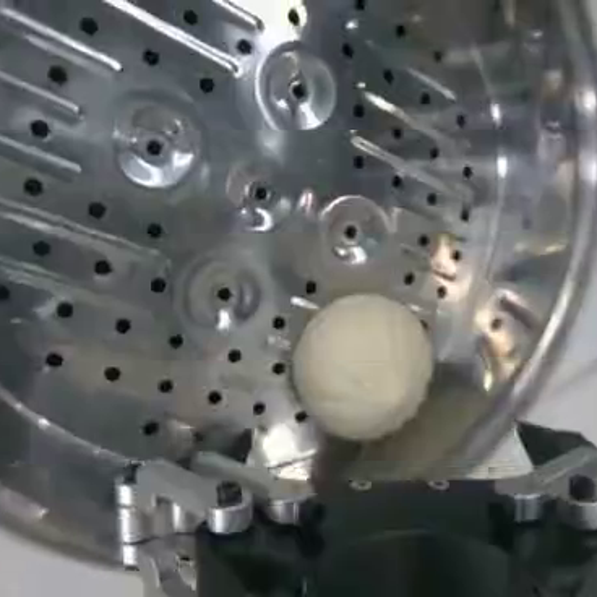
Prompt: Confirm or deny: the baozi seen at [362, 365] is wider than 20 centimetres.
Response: nope

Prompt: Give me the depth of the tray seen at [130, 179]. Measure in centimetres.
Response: about 23.4 centimetres

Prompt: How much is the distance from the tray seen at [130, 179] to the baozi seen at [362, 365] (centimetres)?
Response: about 13.5 centimetres

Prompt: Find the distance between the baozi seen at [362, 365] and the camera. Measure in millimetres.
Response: about 265 millimetres

